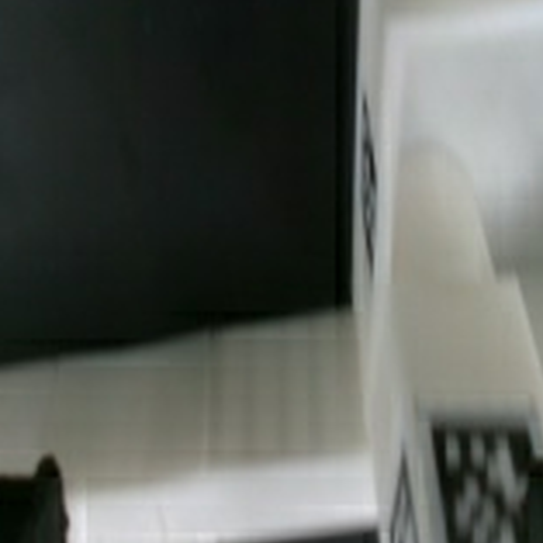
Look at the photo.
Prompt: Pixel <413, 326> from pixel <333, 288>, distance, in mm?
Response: 47 mm

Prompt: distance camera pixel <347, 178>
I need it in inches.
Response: 6.0 in

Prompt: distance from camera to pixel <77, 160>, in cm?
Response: 14.8 cm

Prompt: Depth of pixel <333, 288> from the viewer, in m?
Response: 0.169 m

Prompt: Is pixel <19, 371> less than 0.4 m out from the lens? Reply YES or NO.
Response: YES

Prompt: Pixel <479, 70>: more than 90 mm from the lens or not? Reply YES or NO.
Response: YES

